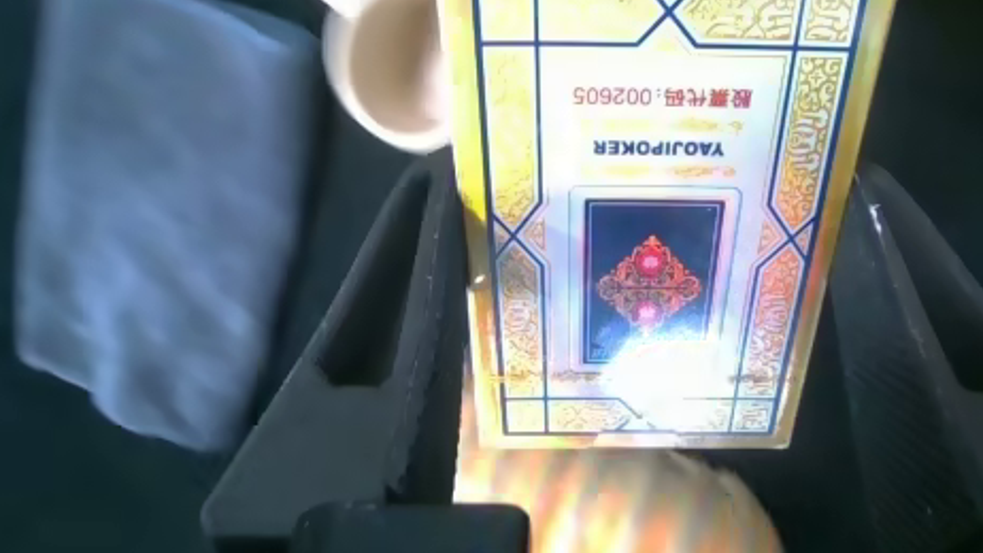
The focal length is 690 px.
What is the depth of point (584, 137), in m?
0.111
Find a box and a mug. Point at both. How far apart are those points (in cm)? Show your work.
Box: pixel (662, 43), depth ≈ 10.3 cm
Mug: pixel (381, 43), depth ≈ 21.9 cm
Gap across the image ≈ 8.2 cm
Depth gap = 21.9 - 10.3 = 11.6 cm
Distance = √(gap across the image² + depth gap²) = √(8.2² + 11.6²) = 14.2 cm
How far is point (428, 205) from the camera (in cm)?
11.5
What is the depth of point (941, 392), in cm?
8.7
